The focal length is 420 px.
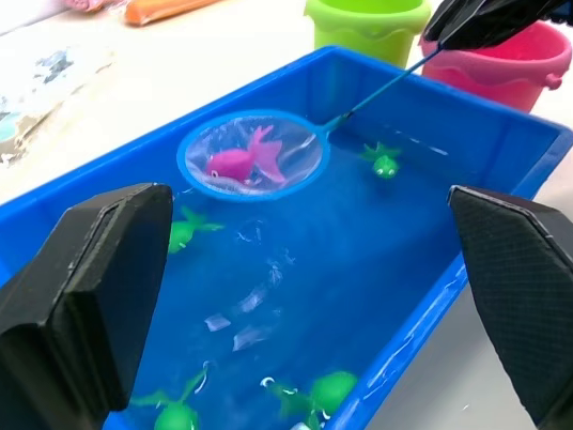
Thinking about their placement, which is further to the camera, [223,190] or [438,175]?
[438,175]

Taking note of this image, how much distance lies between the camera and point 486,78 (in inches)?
11.54

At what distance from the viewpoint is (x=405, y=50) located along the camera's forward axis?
0.374 m

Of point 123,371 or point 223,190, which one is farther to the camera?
point 223,190

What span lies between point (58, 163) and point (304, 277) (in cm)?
24.5

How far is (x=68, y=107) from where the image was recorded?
1.354 ft

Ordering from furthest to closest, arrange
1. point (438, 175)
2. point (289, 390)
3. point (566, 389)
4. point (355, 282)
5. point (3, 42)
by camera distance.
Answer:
1. point (3, 42)
2. point (438, 175)
3. point (355, 282)
4. point (289, 390)
5. point (566, 389)

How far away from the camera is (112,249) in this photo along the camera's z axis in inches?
2.47

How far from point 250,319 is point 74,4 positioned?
1.924 ft

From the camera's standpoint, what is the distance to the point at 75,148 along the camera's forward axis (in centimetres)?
37.3

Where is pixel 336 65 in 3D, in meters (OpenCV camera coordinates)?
(0.039, -0.117, 0.330)

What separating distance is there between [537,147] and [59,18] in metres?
0.643

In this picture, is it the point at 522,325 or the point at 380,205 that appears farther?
the point at 380,205

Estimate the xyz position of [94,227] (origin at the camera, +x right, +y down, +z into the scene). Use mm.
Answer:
(-30, 2, 66)

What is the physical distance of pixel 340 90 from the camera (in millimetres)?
339

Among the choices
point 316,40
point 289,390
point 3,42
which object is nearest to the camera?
point 289,390

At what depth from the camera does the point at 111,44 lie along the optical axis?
540 millimetres

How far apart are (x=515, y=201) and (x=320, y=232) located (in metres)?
0.198

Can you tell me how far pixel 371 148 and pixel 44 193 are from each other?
232mm

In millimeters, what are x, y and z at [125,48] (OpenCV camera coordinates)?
(-204, -210, 530)

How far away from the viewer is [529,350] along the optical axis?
7.0cm

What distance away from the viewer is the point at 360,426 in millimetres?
132

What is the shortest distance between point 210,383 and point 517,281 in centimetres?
16.9
